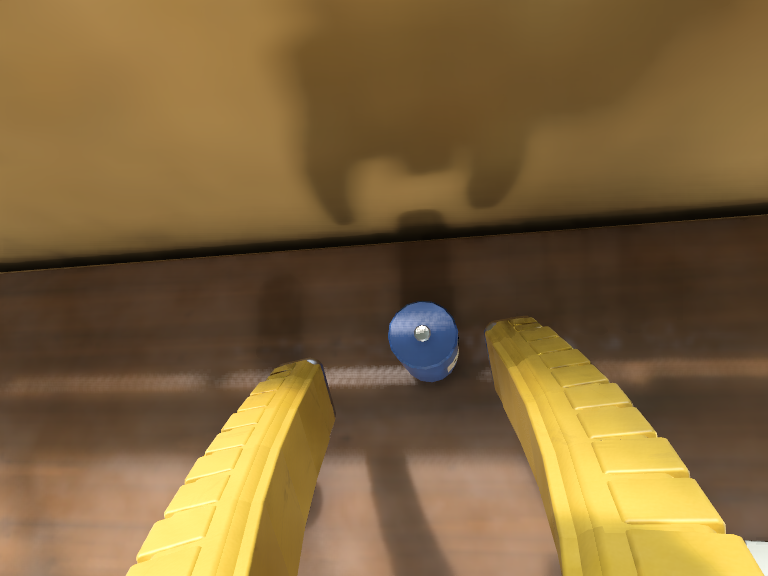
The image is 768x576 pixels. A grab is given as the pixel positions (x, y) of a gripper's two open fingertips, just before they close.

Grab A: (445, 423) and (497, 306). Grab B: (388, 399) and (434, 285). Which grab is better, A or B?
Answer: B

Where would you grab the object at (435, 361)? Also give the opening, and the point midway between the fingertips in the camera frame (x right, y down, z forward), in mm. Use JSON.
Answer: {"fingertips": [[377, 362], [476, 329]], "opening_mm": 55, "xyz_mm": [23, 31, 219]}

